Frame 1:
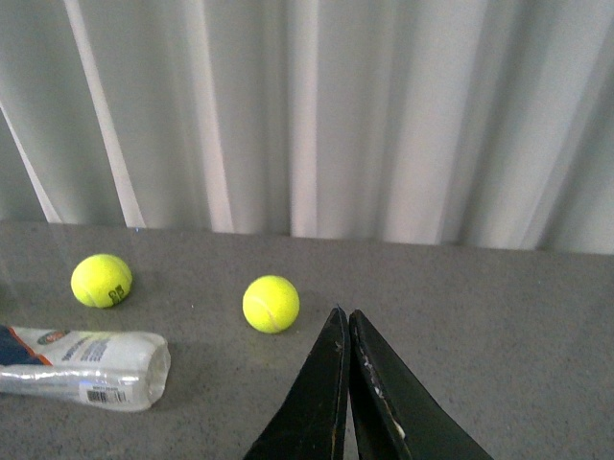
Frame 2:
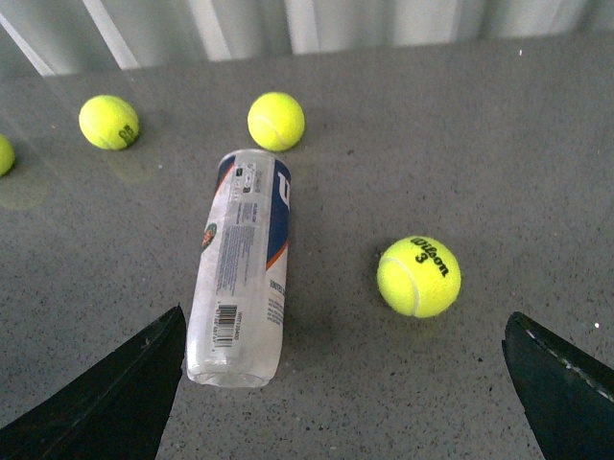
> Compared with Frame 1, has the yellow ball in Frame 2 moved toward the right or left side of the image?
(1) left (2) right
(2) right
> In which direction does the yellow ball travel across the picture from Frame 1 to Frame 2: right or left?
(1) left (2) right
(2) right
